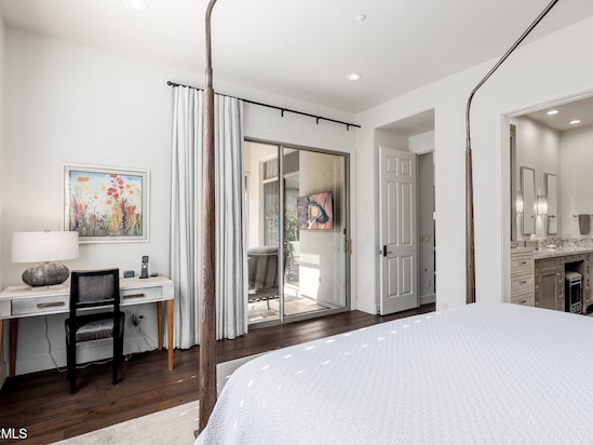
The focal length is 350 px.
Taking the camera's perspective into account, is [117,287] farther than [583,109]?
No

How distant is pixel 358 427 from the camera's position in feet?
2.53

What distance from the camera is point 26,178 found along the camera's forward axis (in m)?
2.82

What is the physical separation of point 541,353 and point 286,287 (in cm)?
333

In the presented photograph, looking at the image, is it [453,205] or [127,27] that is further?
[453,205]

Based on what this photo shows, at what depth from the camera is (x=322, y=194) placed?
4687 millimetres

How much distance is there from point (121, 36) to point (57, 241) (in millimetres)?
1782

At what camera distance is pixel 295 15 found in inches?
105

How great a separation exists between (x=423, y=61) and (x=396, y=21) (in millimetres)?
803

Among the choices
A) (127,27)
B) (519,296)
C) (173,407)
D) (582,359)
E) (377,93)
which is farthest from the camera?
(377,93)

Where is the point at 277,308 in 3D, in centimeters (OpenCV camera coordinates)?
(-24, 106, 426)

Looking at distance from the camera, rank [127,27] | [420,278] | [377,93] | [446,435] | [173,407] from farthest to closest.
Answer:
[420,278]
[377,93]
[127,27]
[173,407]
[446,435]

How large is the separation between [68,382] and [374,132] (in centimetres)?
420

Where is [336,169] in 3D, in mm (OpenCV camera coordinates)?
(556, -742, 4834)

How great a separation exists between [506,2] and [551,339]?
2401 millimetres

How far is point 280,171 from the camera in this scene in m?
4.26

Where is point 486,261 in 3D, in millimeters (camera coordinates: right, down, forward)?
(1837, 382, 3362)

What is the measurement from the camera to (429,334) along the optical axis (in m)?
1.42

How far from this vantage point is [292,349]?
1284 millimetres

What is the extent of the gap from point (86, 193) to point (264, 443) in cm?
290

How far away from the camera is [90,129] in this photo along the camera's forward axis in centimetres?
308

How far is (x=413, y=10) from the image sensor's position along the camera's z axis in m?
2.59

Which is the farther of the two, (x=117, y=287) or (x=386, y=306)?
(x=386, y=306)
